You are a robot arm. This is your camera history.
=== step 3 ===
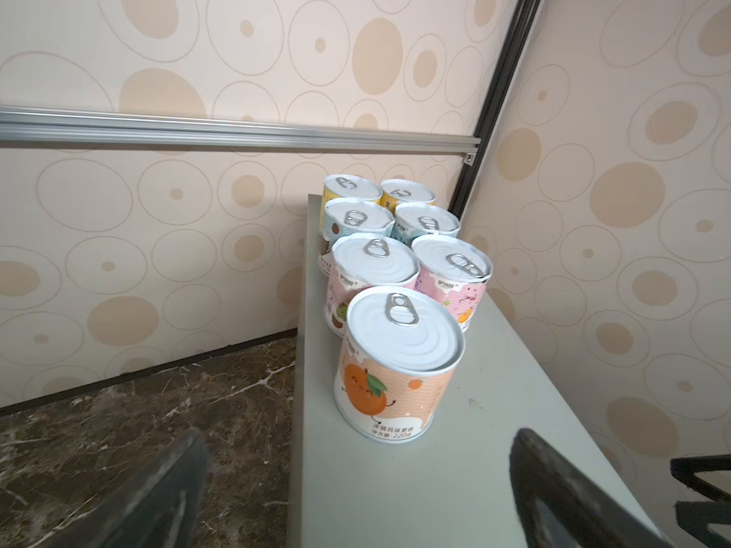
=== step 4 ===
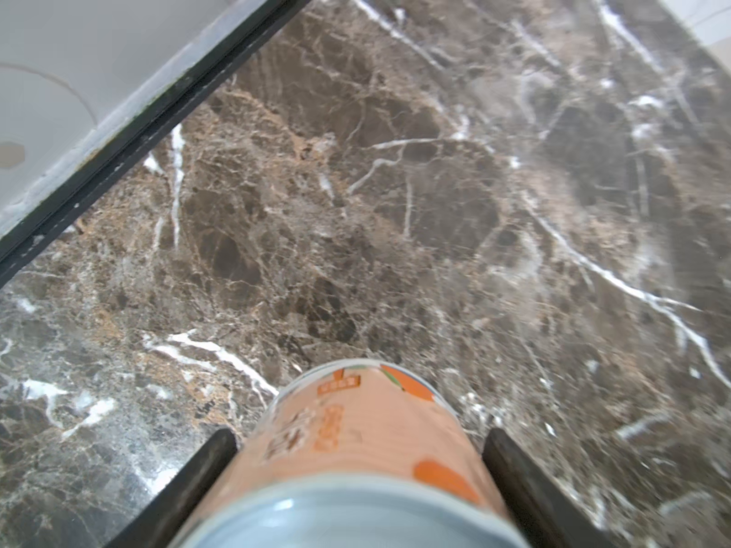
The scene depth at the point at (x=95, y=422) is 6.1 in.
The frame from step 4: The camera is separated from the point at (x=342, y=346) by 7.1 in.
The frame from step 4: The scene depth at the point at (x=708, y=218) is 9.6 in.
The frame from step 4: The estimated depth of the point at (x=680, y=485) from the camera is 8.3 in.
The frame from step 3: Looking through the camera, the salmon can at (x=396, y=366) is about 6.6 in away.
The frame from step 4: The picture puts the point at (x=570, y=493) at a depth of 7.7 in.
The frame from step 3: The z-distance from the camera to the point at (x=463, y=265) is 10.9 in.
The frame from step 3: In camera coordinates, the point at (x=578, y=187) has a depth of 24.4 in.
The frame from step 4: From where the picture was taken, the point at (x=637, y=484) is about 8.1 in away.
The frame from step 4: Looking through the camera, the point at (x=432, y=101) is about 8.3 in away.
